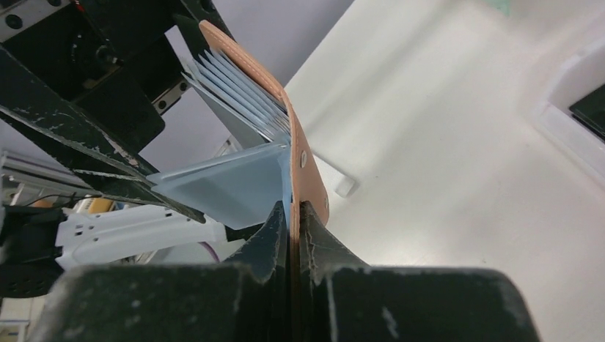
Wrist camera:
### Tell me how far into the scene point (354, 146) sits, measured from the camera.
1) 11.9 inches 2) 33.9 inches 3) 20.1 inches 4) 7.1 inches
3

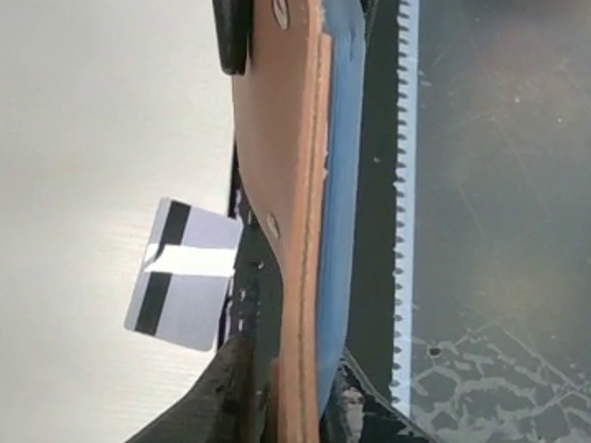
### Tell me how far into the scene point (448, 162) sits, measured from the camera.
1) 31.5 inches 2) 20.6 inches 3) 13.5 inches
2

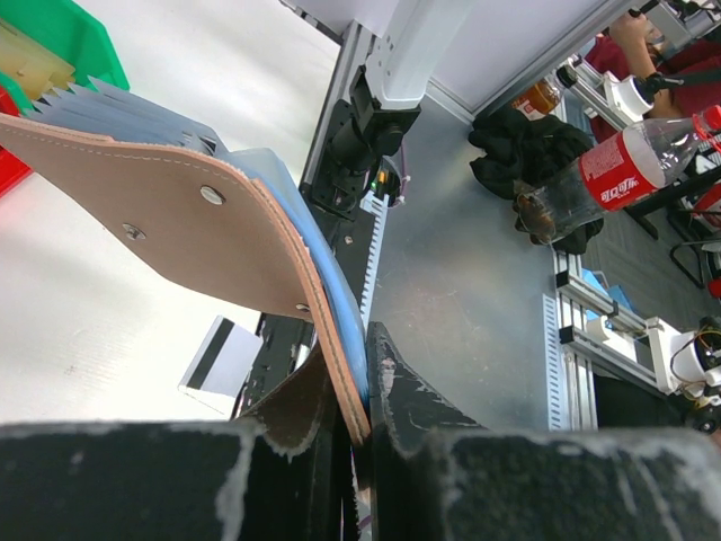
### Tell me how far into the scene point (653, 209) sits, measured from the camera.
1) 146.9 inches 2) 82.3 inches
1

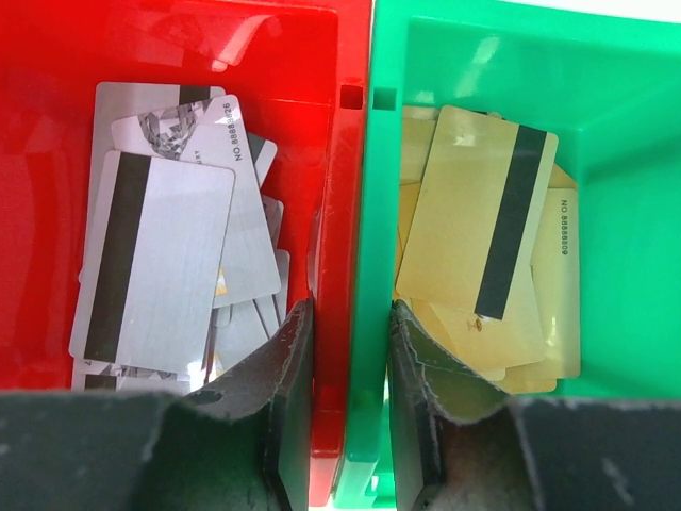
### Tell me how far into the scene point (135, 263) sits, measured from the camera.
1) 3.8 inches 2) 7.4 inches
2

